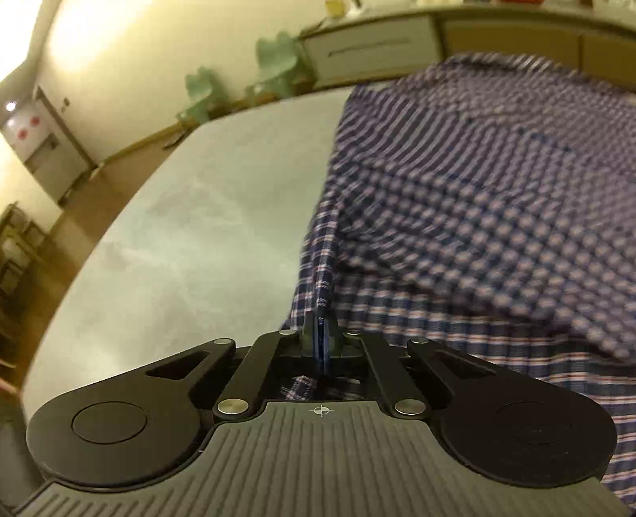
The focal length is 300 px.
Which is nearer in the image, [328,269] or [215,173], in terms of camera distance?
[328,269]

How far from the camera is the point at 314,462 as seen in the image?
4.5 centimetres

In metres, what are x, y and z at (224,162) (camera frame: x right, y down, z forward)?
(-0.124, -0.126, 0.369)

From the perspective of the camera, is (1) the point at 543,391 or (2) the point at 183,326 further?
(2) the point at 183,326

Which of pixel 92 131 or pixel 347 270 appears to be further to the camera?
pixel 92 131

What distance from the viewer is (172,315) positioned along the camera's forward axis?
225 mm

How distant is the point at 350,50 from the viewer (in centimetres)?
104.0

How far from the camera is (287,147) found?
32.2 centimetres

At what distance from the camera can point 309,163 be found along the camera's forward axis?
279 millimetres

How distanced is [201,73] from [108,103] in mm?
1505

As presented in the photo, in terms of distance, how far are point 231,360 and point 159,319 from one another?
187mm

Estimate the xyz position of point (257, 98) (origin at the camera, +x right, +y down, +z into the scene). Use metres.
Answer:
(-0.341, -0.885, 1.470)

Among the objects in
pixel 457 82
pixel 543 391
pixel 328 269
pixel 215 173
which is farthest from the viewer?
pixel 215 173

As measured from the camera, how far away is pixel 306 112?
14.47 inches

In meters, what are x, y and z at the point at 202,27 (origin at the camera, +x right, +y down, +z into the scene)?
(-0.750, -1.478, 1.388)

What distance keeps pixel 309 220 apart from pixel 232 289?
0.257 feet

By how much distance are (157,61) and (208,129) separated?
6.641ft

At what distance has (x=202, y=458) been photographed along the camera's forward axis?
0.04 m

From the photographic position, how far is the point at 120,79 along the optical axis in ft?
6.32

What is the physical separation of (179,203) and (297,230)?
210 millimetres

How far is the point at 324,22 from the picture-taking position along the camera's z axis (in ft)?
3.60

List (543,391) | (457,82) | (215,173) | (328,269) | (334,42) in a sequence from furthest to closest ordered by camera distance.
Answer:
(334,42), (215,173), (457,82), (328,269), (543,391)

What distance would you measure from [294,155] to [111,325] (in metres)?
0.27
